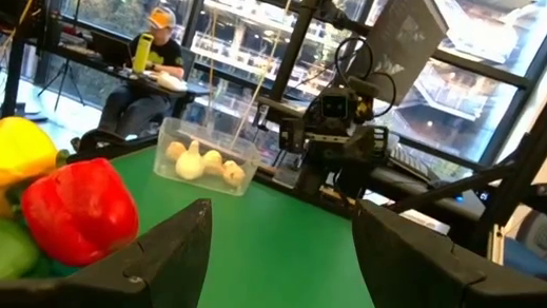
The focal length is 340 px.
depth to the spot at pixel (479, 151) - 3.447 meters.
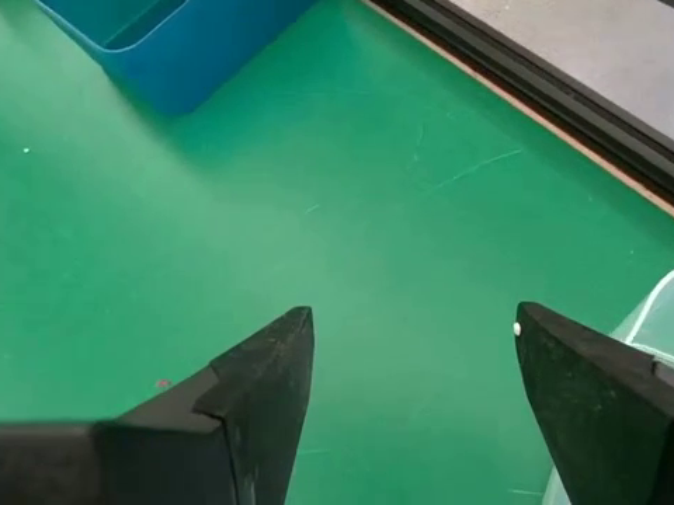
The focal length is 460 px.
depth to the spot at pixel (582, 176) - 0.247 meters.
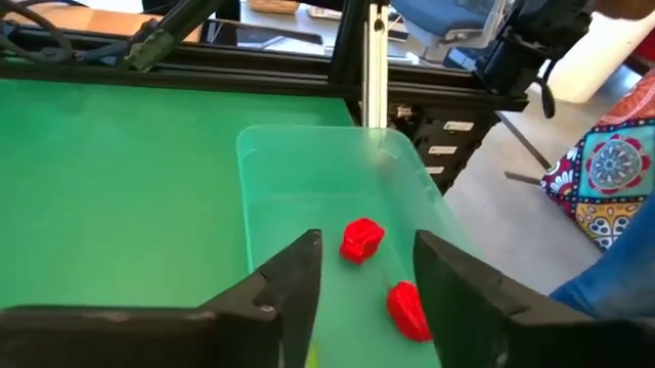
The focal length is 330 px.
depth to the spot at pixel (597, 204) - 1.344 meters.
